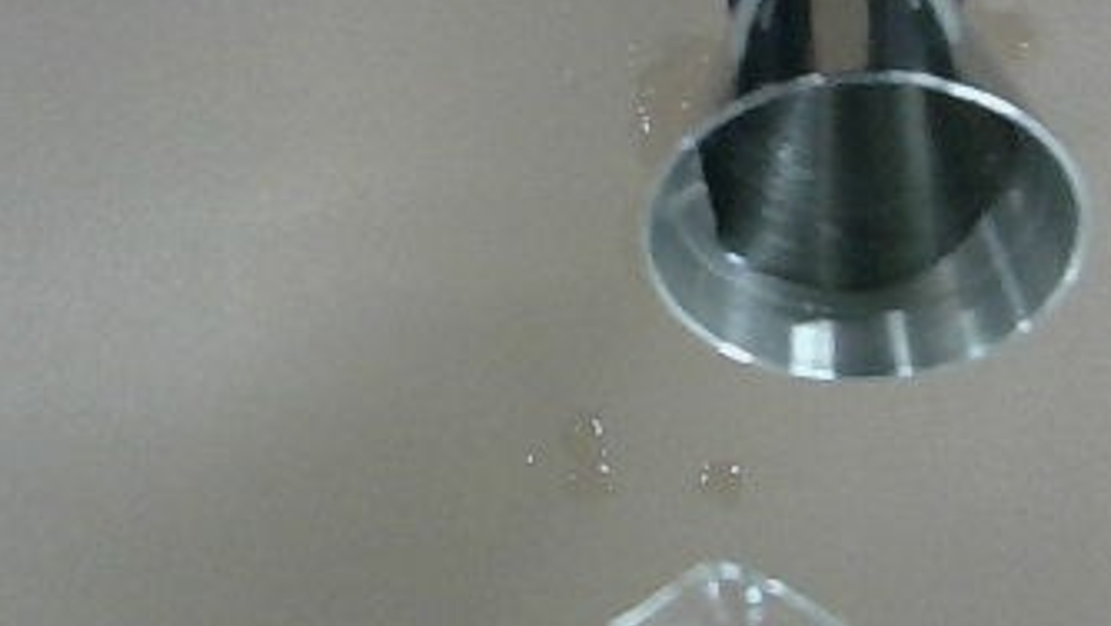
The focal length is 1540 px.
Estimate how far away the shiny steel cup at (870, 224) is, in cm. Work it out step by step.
Physical size: about 4.7 cm
Edge pixels: (734, 53), (977, 358)
Apparent size = sqrt((977 - 734)^2 + (358 - 53)^2) = 390 px
Distance = focal length * physical size / apparent size = 1540 * 4.7 / 390 = 18.6 cm
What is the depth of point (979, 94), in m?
0.158
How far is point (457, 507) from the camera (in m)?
0.426
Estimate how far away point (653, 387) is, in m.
0.412
